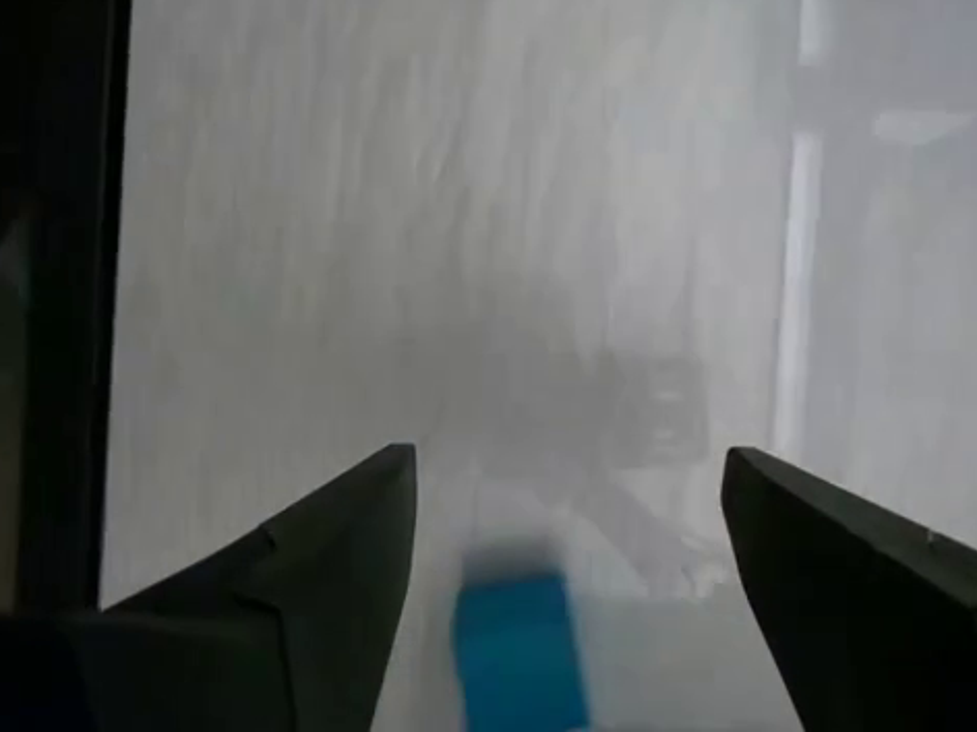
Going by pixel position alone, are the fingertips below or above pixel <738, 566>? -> above
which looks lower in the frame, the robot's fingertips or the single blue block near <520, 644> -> the single blue block near <520, 644>
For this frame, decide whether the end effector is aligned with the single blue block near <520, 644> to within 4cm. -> no
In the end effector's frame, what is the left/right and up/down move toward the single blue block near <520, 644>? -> left 8mm, then down 73mm
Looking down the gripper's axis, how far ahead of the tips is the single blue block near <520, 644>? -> 40mm
